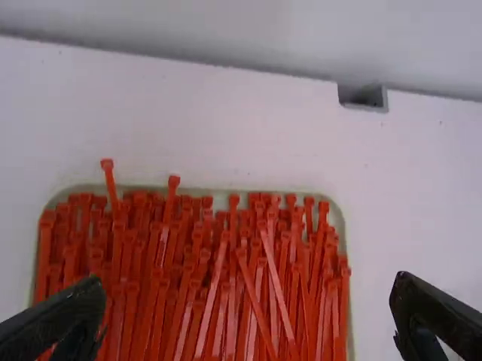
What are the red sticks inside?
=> They are inside a shallow, pale container with rounded corners.
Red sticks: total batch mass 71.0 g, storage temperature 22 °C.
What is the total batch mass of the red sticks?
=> The total batch mass of the red sticks is 71.0 g.
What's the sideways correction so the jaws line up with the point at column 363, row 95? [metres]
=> right: 0.148
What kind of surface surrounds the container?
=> It is a plain, pale, whitish surface.
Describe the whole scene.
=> Many thin red sticks with small knobbed ends lie packed together in a pale, rounded container on a whitish surface. Two dark gripper fingers reach in from the lower left and right edges. A small grey notch or block is visible near the upper right.
